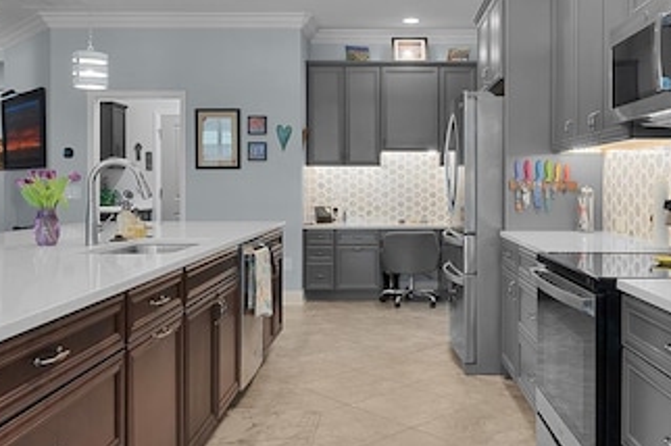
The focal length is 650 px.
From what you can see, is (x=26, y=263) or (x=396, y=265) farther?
(x=396, y=265)

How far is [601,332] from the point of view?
6.40 feet

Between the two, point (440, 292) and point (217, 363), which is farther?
point (440, 292)

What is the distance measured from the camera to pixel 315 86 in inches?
273

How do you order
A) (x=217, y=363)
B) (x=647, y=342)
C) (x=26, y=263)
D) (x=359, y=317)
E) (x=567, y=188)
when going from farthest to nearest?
1. (x=359, y=317)
2. (x=567, y=188)
3. (x=217, y=363)
4. (x=26, y=263)
5. (x=647, y=342)

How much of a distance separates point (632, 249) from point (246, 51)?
4791mm

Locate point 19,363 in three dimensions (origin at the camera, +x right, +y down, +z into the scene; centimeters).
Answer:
(-66, 30, 148)

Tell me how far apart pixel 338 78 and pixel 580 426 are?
211 inches

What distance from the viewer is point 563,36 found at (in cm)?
356

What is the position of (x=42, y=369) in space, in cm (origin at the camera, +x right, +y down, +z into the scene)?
(-66, 33, 158)

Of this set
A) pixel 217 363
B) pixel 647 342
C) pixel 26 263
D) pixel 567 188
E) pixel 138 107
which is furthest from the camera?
pixel 138 107

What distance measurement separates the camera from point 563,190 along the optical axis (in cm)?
387

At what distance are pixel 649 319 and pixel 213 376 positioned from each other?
2.01 metres

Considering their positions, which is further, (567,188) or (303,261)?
(303,261)

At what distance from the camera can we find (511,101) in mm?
3848

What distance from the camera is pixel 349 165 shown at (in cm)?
712

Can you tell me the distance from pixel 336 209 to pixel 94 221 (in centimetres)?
432

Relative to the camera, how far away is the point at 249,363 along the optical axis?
376 cm

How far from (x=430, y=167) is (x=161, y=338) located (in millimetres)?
5145

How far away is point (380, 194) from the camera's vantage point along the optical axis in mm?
7221

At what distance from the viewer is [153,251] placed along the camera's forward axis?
10.7ft

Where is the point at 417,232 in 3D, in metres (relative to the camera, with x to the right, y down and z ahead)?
(0.80, 0.09, 6.21)

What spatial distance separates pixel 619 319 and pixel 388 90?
207 inches
